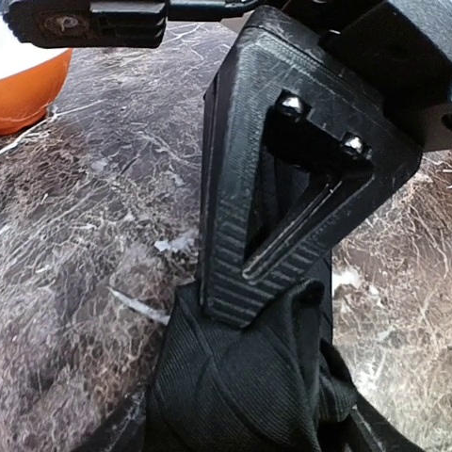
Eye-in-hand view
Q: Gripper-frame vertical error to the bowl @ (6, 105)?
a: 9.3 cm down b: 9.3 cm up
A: b
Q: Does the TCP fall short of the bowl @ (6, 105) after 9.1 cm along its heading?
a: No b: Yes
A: b
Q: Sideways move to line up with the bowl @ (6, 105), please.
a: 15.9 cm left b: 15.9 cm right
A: a
